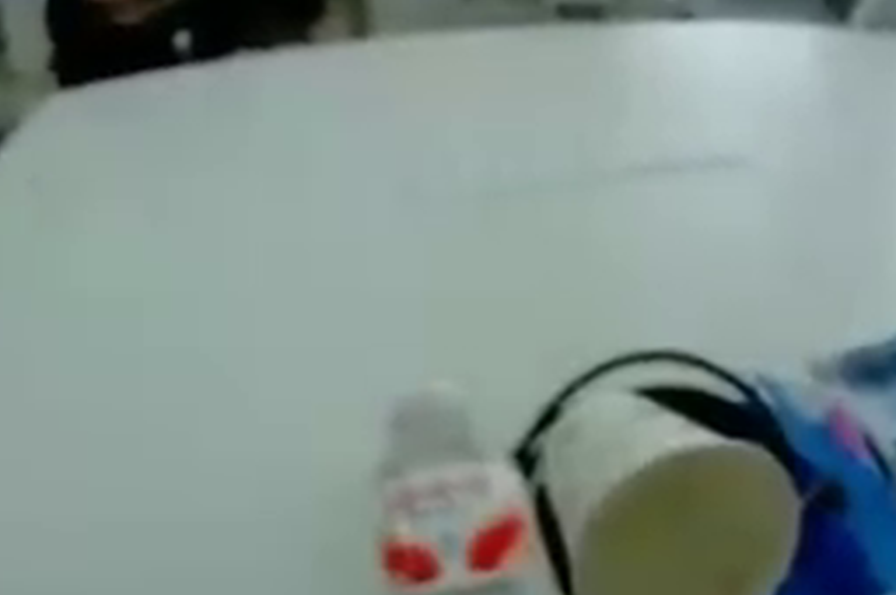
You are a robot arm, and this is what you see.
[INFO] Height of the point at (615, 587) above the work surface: 5.2 centimeters
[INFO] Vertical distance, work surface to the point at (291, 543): 0.0 centimeters
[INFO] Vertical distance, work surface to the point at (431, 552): 5.4 centimeters
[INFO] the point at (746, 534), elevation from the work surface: 5.9 centimeters
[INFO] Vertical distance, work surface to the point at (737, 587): 4.1 centimeters
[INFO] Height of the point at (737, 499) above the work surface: 7.1 centimeters
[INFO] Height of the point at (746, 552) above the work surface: 5.3 centimeters
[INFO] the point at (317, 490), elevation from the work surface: 0.0 centimeters
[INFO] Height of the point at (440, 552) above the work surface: 5.5 centimeters
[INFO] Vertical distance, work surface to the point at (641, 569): 5.6 centimeters
